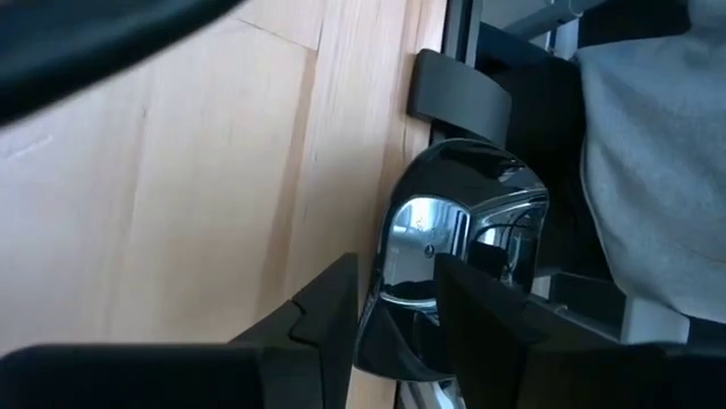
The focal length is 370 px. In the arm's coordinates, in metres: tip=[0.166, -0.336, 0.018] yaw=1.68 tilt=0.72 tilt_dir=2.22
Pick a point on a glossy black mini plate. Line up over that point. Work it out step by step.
Glossy black mini plate: at (454, 232)
Where the gripper would land: (390, 270)
Offset right in the picture: about 0.021 m
Offset up in the picture: about 0.011 m
Picture right, in the arm's axes = (cos(yaw), sin(yaw)) = (cos(1.68), sin(1.68)) = (-0.109, 0.994)
Picture up, in the arm's axes = (-sin(yaw), cos(yaw)) = (-0.994, -0.109)
Move = offset right * picture right + offset up * picture up = 0.021 * (-0.109, 0.994) + 0.011 * (-0.994, -0.109) = (-0.013, 0.020) m
New position = tip + move = (0.166, -0.336) + (-0.013, 0.020) = (0.153, -0.316) m
Length of the move = sqrt((-0.013)^2 + 0.020^2) = 0.024 m
Lined up already (within 0.02 m)? 0.024 >= 0.02, so no
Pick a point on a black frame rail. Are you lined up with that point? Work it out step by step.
Black frame rail: at (458, 27)
Where the gripper would land: (390, 270)
Offset right in the picture: about 0.054 m
Offset up in the picture: about 0.097 m
Picture right, in the arm's axes = (cos(yaw), sin(yaw)) = (cos(1.68), sin(1.68)) = (-0.109, 0.994)
Picture up, in the arm's axes = (-sin(yaw), cos(yaw)) = (-0.994, -0.109)
Move = offset right * picture right + offset up * picture up = 0.054 * (-0.109, 0.994) + 0.097 * (-0.994, -0.109) = (-0.102, 0.043) m
New position = tip + move = (0.166, -0.336) + (-0.102, 0.043) = (0.064, -0.293) m
Length of the move = sqrt((-0.102)^2 + 0.043^2) = 0.111 m
Lined up (within 0.02 m)? 0.111 >= 0.02, so no
